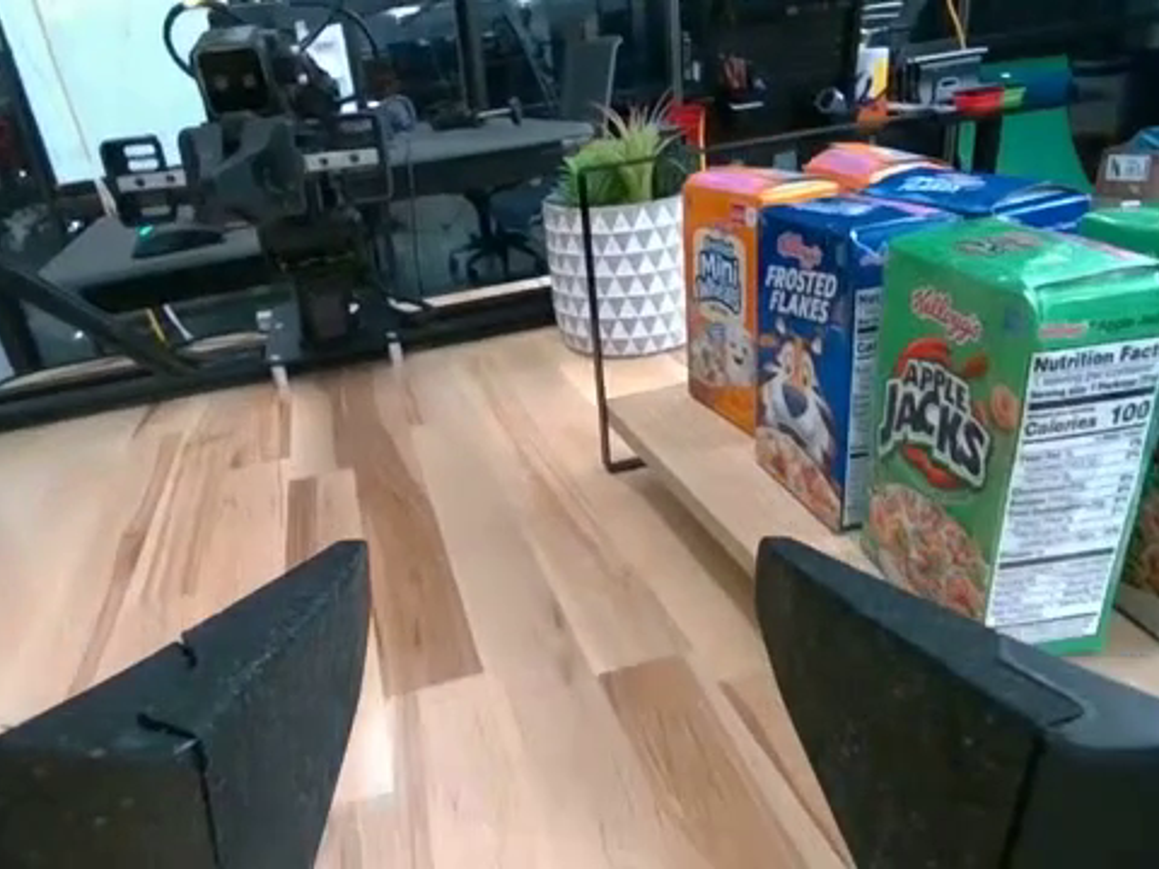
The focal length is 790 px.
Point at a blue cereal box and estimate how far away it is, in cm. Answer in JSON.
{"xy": [829, 232], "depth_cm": 28.6}
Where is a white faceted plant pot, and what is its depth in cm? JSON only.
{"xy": [636, 230], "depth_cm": 61.6}
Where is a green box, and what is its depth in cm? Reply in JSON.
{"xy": [1032, 315], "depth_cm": 19.5}
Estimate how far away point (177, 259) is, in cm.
104.0
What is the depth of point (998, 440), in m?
0.213
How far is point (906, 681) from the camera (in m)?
0.073
